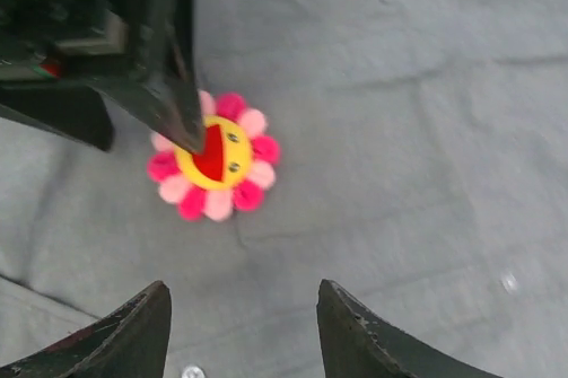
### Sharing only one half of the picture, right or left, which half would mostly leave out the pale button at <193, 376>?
right

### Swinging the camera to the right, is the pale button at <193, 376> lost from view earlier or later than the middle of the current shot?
earlier

